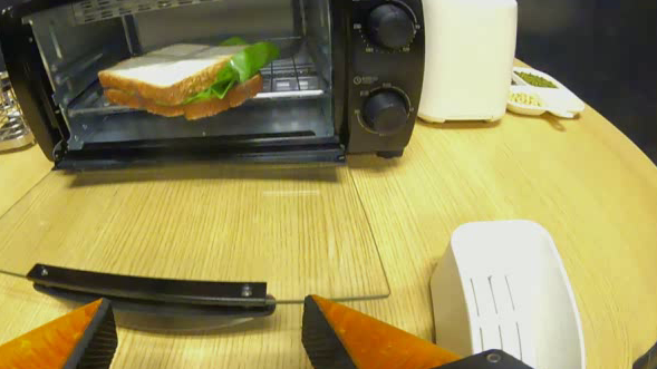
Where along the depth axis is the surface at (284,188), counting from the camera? 28.0 cm.
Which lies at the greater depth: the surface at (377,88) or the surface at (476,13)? The surface at (476,13).
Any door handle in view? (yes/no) Yes.
